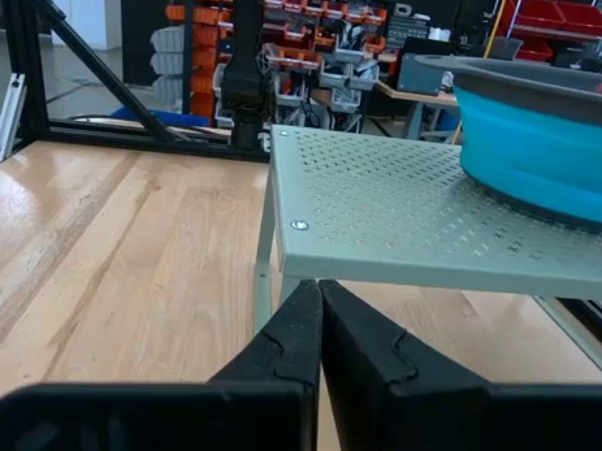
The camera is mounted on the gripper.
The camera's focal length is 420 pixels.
Q: i need the depth for the spot at pixel (12,128)
1: 2.918 metres 2: 0.619 metres 3: 1.344 metres
A: 2
Q: what is distance of the spot at pixel (601,142) to the camera
1: 0.437 metres 2: 0.225 metres
A: 2
Q: What is the distance between the camera and the spot at pixel (464,181)?
1: 0.323 metres 2: 0.691 metres
A: 1
Q: For the spot at pixel (367,407) and the spot at pixel (555,329), which is farther from the camera?
1: the spot at pixel (555,329) 2: the spot at pixel (367,407)
A: 1
Q: If I'm looking through this camera, how far away is the spot at pixel (493,219)?
1: 0.526 metres 2: 2.060 metres 3: 0.266 metres 4: 1.041 metres
A: 3
Q: Let me know the depth of the spot at pixel (315,89).
1: 2.377 metres 2: 5.026 metres
A: 1
